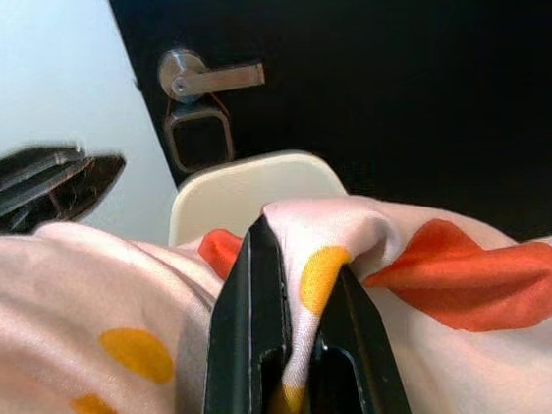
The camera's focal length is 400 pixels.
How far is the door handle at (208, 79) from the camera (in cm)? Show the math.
Physical span ≈ 11.6 cm
Endpoints: (159, 71), (247, 87)
Span in the image = √((247 - 159)² + (87 - 71)²) = 89 px
Depth = focal length × physical span / span in the image = 400 × 11.6 / 89 = 52.1 cm
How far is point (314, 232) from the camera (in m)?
0.082
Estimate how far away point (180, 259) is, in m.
0.111
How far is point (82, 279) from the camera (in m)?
0.091
